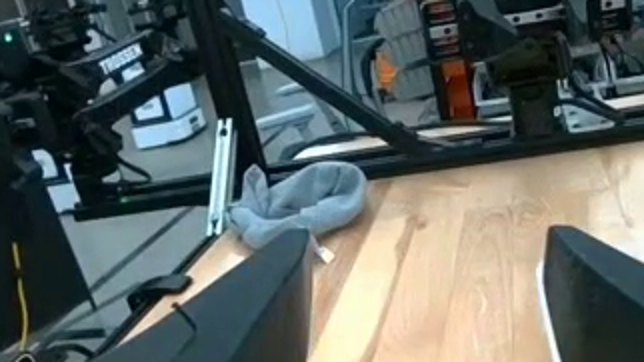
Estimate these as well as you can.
Estimate the distance from the camera to point column 427, row 145. No need to be exact. Answer: About 0.77 m.
Estimate the distance from the camera to point column 639, row 191. No need to be exact. Answer: About 0.58 m.
Estimate the distance from the camera to point column 619, row 15. No need to be exact. Answer: About 0.54 m.
Estimate the distance from the camera to point column 99, row 93. No need to be exact. Answer: About 0.89 m.
Estimate the distance from the camera to point column 441, row 19. No need to be exact. Answer: About 0.60 m.
Estimate the distance from the camera to point column 35, row 113. No need to be exact. Answer: About 0.80 m.
How far apart, point to point, are point column 441, row 19 and point column 427, row 145? No need to be exact. Answer: About 0.20 m, straight-line.
